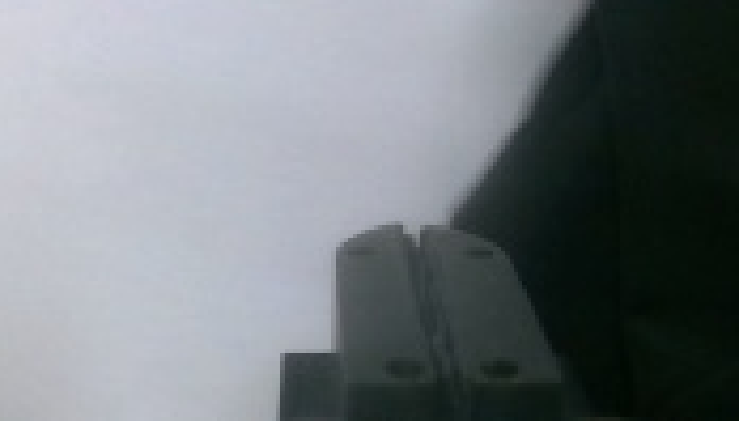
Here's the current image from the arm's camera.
[request] Please give distance of the surface at (138, 257) from the surface at (40, 418).
1. 3 cm
2. 5 cm
[reply] 1. 3 cm
[request] How do the surface at (142, 308) and the surface at (516, 14) compare, which is closer to the camera?
1. the surface at (142, 308)
2. the surface at (516, 14)
[reply] 1. the surface at (142, 308)
[request] Depth to the surface at (61, 176), please.
1. 22 cm
2. 14 cm
3. 10 cm
[reply] 2. 14 cm
[request] Farther one, the surface at (286, 129) or the surface at (363, 338)?
1. the surface at (363, 338)
2. the surface at (286, 129)
[reply] 2. the surface at (286, 129)
[request] Tell me the distance from the viewpoint to the surface at (138, 257).
1. 7 cm
2. 26 cm
3. 51 cm
4. 14 cm
[reply] 4. 14 cm
[request] What distance separates the surface at (40, 418) from the camera?
1. 12 cm
2. 6 cm
[reply] 1. 12 cm
